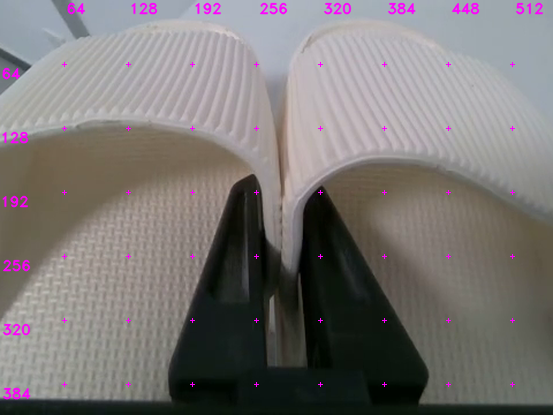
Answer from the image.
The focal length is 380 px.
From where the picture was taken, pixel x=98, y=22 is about 72cm away.
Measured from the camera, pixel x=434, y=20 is 32cm away.
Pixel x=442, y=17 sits 32cm from the camera.
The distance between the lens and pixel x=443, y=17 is 32cm.
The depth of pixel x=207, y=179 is 20cm.
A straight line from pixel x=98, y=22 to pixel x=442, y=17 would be 67cm long.
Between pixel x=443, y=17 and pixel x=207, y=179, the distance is 26cm.
